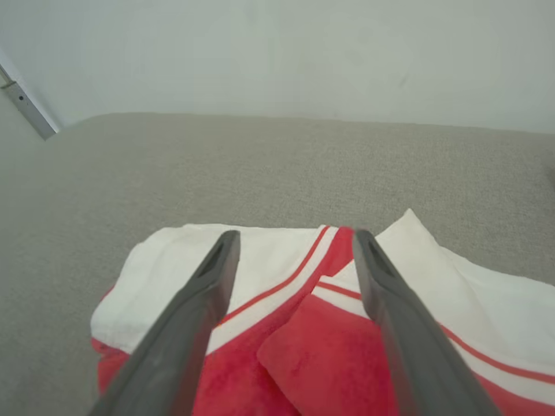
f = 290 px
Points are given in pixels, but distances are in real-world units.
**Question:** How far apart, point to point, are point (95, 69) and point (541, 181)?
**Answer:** 897 millimeters.

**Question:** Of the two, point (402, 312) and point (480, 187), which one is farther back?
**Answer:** Point (480, 187).

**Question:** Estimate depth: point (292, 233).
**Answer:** 224 millimeters.

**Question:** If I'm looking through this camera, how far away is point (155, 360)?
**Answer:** 62 millimeters.

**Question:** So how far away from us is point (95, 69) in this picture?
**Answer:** 717 millimeters.

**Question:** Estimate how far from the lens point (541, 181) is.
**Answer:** 233 millimeters.

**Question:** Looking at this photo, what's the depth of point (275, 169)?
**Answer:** 307 millimeters.

